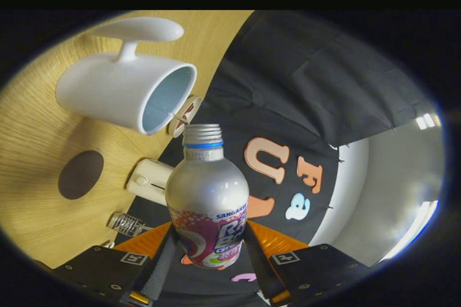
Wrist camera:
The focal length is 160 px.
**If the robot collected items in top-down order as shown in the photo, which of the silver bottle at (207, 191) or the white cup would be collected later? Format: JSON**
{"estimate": "the silver bottle"}

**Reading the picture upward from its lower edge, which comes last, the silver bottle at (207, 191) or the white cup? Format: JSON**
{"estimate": "the white cup"}

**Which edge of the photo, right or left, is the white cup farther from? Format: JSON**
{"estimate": "right"}

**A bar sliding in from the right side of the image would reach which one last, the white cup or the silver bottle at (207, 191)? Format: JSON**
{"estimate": "the white cup"}

